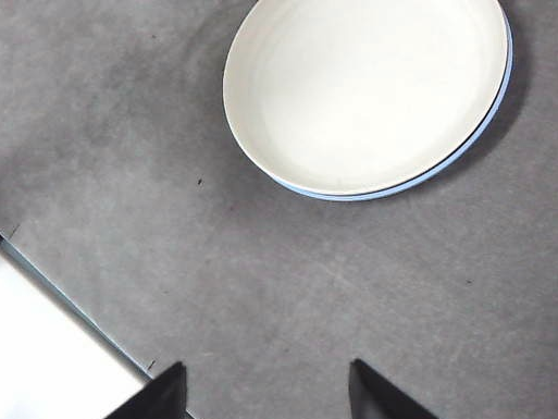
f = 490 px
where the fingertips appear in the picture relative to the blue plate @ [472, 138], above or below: Below.
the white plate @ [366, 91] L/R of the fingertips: Right.
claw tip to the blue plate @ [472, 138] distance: 26 centimeters.
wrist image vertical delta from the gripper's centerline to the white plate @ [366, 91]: Up by 6 centimeters.
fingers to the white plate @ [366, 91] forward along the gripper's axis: 29 centimeters.
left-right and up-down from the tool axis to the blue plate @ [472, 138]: Right by 13 centimeters, then up by 3 centimeters.
